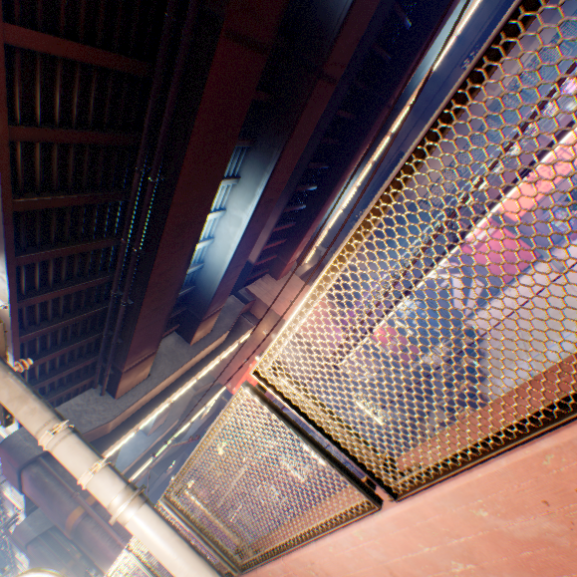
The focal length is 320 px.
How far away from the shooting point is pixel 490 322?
65.2 ft

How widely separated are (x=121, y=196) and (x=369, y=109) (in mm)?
17764

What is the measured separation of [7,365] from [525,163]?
962 inches

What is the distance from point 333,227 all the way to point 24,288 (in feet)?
137

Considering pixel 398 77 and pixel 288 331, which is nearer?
pixel 288 331

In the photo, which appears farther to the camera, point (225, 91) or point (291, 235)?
point (291, 235)

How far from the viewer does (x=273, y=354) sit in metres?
1.91

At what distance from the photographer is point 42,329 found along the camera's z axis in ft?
36.4

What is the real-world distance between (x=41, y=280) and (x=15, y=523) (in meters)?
28.1

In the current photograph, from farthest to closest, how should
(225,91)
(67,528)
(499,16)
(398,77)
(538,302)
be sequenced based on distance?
(499,16) → (398,77) → (538,302) → (67,528) → (225,91)

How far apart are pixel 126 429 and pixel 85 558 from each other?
45.0 feet

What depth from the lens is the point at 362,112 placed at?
21.4 meters

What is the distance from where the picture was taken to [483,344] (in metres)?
18.6

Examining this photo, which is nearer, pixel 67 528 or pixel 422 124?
pixel 67 528

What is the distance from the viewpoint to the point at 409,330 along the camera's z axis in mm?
21738

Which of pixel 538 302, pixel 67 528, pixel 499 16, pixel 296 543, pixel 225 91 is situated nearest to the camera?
pixel 296 543

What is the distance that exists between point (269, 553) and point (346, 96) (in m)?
21.0

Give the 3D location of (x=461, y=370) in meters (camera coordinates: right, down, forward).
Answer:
(9.11, 4.30, 16.30)

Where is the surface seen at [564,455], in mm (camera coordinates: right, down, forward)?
(1226, 744, 1353)

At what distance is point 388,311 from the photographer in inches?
463

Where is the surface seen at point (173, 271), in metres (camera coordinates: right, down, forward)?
(-4.43, -0.64, 12.57)

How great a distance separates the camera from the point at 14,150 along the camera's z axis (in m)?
7.30

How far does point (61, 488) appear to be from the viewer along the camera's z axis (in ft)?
44.0
